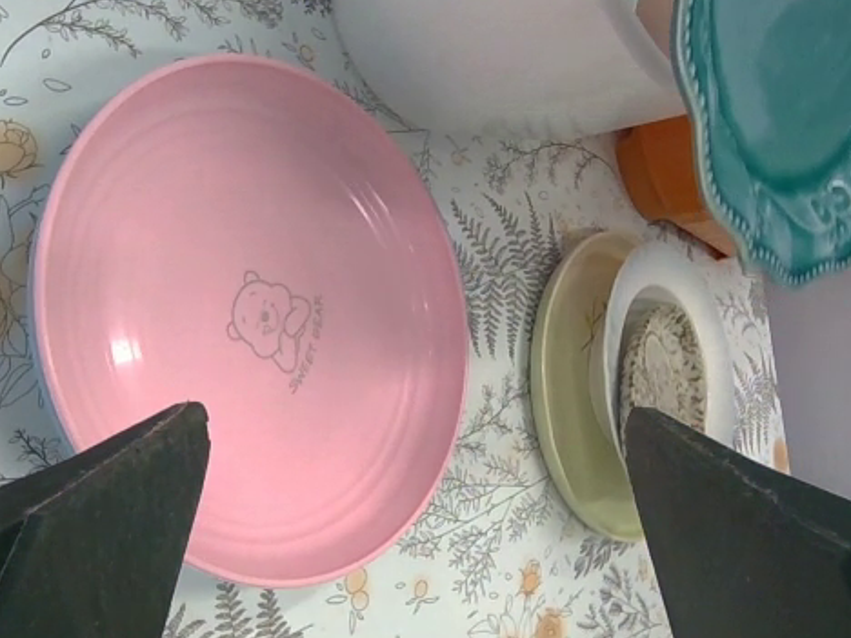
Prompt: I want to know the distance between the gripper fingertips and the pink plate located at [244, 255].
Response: 15.6 centimetres

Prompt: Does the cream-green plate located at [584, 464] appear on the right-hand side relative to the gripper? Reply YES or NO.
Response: YES

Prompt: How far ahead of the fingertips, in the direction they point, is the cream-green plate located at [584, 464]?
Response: 14.3 centimetres

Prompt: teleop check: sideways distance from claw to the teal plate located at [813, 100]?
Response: 14.7 centimetres to the right

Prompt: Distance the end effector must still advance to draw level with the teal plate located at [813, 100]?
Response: 15.6 centimetres

